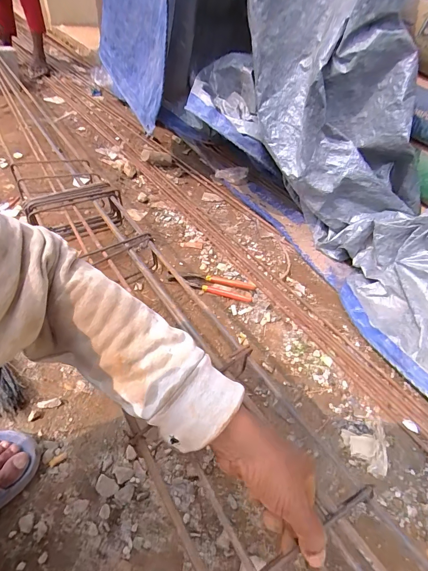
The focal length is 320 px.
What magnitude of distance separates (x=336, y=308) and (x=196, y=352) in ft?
1.856

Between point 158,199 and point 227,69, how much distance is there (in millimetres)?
429

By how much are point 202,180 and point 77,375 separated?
0.835 meters

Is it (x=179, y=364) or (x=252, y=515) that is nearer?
(x=179, y=364)

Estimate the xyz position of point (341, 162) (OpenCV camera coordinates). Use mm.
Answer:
(300, -290, 751)

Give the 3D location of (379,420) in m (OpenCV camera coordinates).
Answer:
(0.303, 0.246, 0.582)

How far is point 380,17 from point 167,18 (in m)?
0.505

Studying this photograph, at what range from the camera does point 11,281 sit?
236mm

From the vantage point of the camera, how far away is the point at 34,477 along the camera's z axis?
49.3cm

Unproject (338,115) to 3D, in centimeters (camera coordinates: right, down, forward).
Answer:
(28.4, -38.7, 72.5)

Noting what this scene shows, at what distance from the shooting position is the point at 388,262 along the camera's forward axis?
2.628 ft

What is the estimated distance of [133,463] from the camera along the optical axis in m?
0.513

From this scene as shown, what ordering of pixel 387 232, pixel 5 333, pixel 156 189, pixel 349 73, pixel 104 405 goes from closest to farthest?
1. pixel 5 333
2. pixel 104 405
3. pixel 349 73
4. pixel 387 232
5. pixel 156 189

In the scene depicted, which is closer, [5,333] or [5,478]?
[5,333]

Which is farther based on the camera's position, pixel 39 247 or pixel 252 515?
pixel 252 515

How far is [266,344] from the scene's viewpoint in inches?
27.16

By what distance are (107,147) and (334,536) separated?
1.367 m

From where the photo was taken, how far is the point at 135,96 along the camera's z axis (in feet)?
3.470

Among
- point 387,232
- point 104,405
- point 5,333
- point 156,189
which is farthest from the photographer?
point 156,189

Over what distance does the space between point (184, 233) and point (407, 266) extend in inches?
23.32

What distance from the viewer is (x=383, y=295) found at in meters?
0.751

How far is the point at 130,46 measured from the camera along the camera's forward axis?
0.976 meters

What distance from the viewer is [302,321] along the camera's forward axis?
2.393 feet
